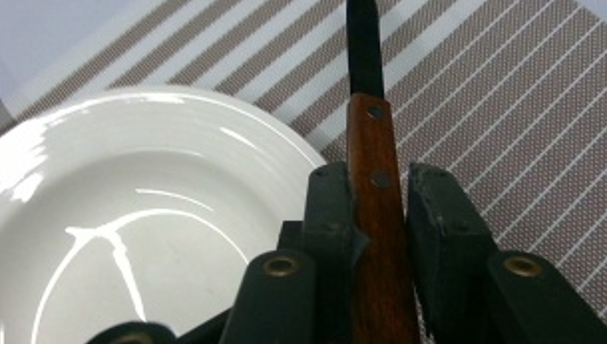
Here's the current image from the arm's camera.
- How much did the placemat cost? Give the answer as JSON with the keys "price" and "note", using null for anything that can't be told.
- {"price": null, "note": "The photo doesn't show what the placemat cost."}
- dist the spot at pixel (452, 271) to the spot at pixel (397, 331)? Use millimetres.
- 14 mm.
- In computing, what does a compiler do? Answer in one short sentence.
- A compiler translates source code into another form, usually machine code, that a computer can run.
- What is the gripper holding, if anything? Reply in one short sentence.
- The gripper is holding a knife by its handle.
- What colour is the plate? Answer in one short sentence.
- The plate is white.
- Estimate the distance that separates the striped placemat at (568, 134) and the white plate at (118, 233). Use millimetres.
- 218 mm.
